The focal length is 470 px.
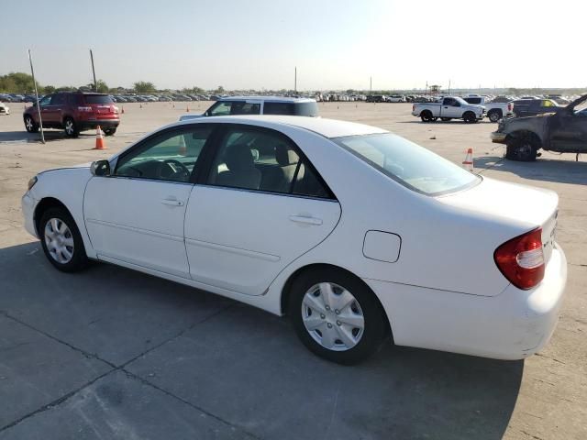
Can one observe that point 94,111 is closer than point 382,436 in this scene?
No

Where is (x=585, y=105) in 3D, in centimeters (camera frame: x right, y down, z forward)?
(863, -337, 1381)

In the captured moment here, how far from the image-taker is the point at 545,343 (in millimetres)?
2613

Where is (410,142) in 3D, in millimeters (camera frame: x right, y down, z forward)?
(977, -648, 3906)

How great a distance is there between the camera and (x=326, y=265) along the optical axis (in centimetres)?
300

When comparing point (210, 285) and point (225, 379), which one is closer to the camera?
point (225, 379)

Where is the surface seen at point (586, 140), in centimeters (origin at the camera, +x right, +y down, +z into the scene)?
(752, -204, 1200)

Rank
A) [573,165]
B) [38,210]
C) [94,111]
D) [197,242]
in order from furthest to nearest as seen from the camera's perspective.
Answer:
[94,111] > [573,165] > [38,210] > [197,242]

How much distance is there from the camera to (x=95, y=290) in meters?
4.27

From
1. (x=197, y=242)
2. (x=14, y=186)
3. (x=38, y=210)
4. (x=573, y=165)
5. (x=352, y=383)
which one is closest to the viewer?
(x=352, y=383)

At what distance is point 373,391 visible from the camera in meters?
2.86

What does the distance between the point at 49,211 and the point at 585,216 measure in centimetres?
723

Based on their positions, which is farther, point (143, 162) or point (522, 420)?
point (143, 162)

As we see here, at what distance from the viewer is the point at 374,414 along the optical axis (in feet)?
8.71

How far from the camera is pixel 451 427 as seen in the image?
257cm

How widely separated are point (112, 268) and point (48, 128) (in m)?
18.7

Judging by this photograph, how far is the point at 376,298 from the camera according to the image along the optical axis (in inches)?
113

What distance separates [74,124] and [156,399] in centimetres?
1742

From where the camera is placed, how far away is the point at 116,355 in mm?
3215

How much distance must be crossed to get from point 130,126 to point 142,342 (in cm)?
2298

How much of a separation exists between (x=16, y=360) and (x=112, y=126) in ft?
54.5

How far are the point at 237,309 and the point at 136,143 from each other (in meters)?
1.68

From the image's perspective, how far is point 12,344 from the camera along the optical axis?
3342mm
